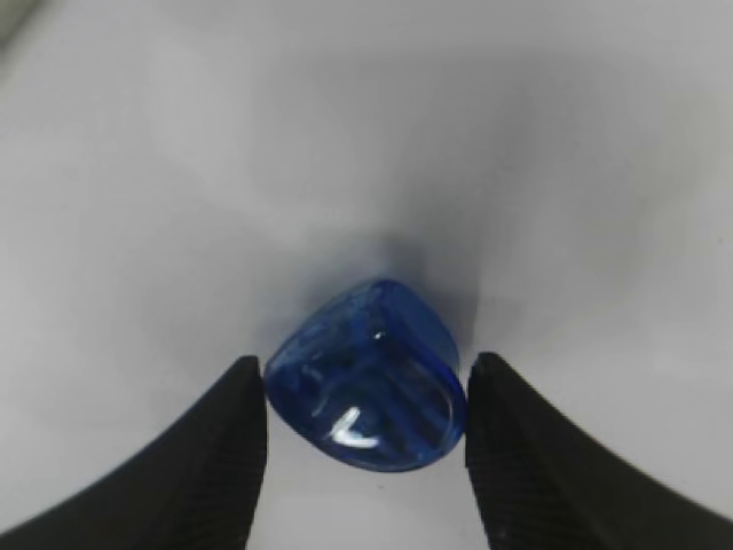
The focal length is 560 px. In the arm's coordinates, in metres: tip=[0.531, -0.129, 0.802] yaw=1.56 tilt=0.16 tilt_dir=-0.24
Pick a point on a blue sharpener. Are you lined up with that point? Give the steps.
Blue sharpener: pixel (367, 391)
Going straight down, the gripper lands at: (363, 370)
Offset right in the picture ~ 0.001 m
Offset up in the picture ~ 0.001 m
Picture right, in the arm's axes = (cos(yaw), sin(yaw)) = (cos(1.56), sin(1.56)) = (0.011, 1.000)
Picture up, in the arm's axes = (-sin(yaw), cos(yaw)) = (-1.000, 0.011)
Move = offset right * picture right + offset up * picture up = 0.001 * (0.011, 1.000) + 0.001 * (-1.000, 0.011) = (-0.001, 0.001) m
Goal = tip + move = (0.531, -0.129) + (-0.001, 0.001) = (0.530, -0.128) m
Length of the move = sqrt((-0.001)**2 + 0.001**2) = 0.001 m
Lined up (within 0.02 m)? 0.001 < 0.02, so yes
